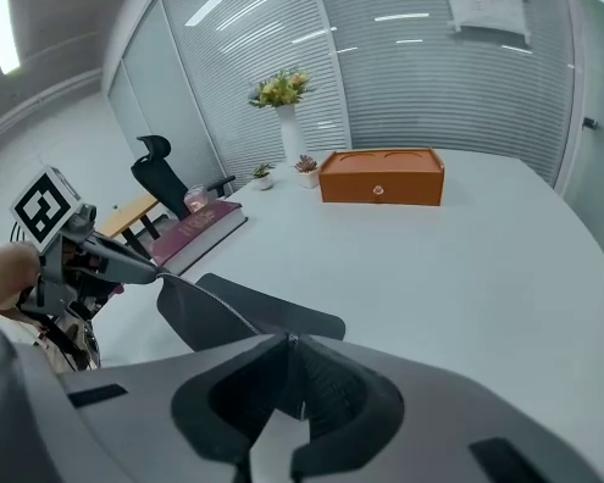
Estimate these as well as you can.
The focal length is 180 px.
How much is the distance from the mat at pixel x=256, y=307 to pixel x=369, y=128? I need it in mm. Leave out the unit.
956
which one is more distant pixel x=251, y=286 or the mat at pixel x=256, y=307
pixel x=251, y=286
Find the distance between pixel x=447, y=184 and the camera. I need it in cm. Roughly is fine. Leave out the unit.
36
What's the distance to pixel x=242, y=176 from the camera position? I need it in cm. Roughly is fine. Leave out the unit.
142
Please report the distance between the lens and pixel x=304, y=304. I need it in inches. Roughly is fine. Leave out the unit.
9
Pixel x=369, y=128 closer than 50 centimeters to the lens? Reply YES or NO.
NO.
